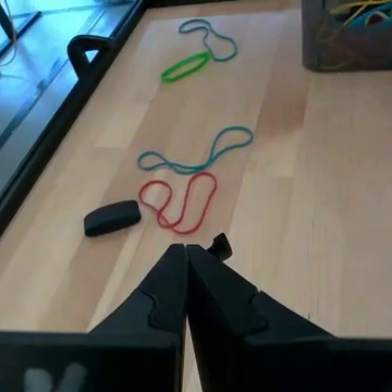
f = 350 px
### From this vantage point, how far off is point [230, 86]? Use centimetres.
Somewhere near 45.4 cm.

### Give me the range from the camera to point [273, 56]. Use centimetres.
Point [273, 56] sits about 47.7 cm away.

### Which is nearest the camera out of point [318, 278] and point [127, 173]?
That would be point [318, 278].

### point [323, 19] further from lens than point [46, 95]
no

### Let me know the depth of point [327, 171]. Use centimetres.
That's 35.4 cm.

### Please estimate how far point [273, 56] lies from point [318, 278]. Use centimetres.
They're about 30.6 cm apart.

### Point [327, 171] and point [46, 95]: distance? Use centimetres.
Best guess: 215.9 cm.

